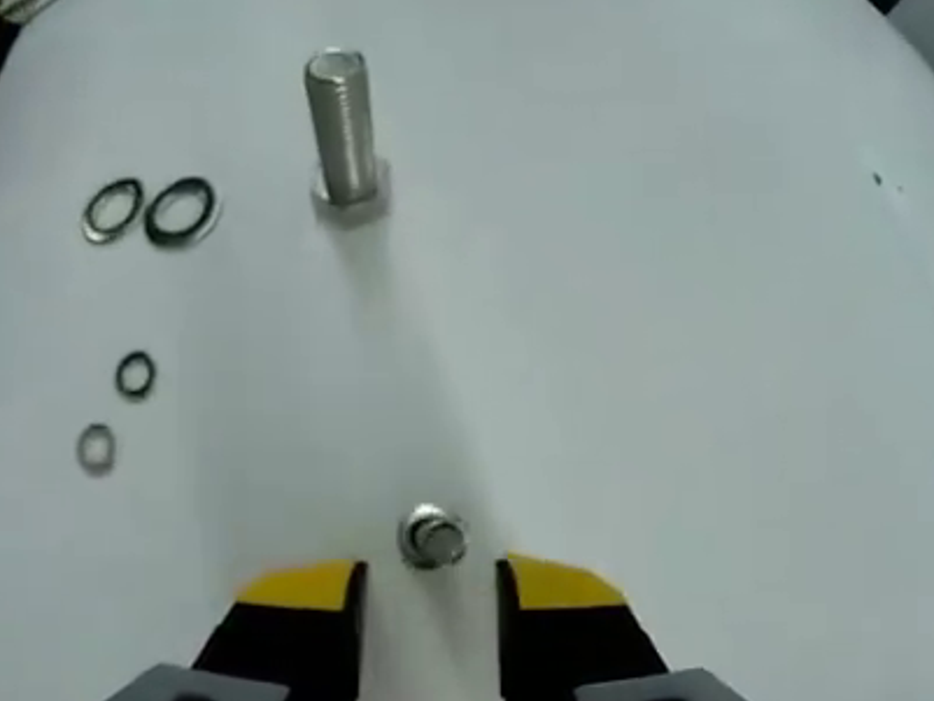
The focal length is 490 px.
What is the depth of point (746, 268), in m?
0.18
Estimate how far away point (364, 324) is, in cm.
17.2
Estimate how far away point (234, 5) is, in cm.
25.2
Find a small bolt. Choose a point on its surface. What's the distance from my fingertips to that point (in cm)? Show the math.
Where the fingertips would meet: at (427, 570), depth ~ 12.5 cm
Small bolt: at (432, 536), depth ~ 14.6 cm
Forward = object depth - fingertip depth = 14.6 - 12.5 = 2.1 cm
Right of the fingertips ~ 0.2 cm
Down from the fingertips ~ -0.2 cm
Total distance = sqrt(forward**2 + right**2 + down**2) = sqrt(2.1**2 + 0.2**2 + (-0.2)**2) = 2.1 cm
